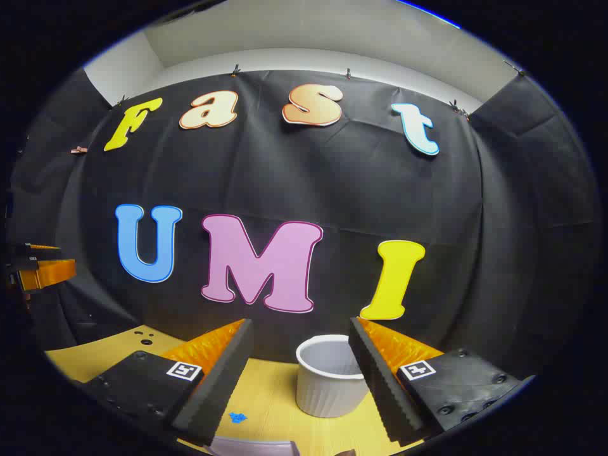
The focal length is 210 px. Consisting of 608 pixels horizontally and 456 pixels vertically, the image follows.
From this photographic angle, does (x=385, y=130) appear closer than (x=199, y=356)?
No

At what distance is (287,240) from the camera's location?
56.7cm

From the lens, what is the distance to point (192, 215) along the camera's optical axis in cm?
58.2

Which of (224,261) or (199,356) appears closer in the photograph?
(199,356)

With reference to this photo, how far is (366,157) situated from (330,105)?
245mm

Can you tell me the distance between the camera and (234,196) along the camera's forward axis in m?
0.569

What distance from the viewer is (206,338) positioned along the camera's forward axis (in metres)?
0.099

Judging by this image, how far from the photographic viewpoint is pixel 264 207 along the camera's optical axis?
56.4 centimetres

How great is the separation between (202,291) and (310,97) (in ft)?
2.729

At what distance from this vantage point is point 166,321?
55.2 cm

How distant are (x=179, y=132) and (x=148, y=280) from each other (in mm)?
616

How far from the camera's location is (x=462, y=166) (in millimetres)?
578

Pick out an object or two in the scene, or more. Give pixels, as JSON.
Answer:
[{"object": "blue scrap", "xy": [237, 417]}, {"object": "garbage bin", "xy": [331, 386]}]

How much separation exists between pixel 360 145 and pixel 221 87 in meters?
0.643

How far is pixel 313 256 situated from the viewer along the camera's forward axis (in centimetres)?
57.3

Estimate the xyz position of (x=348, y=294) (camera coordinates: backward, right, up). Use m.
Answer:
(-0.579, 0.137, -0.229)

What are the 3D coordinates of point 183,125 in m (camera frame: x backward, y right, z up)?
(-0.567, -0.447, 0.441)
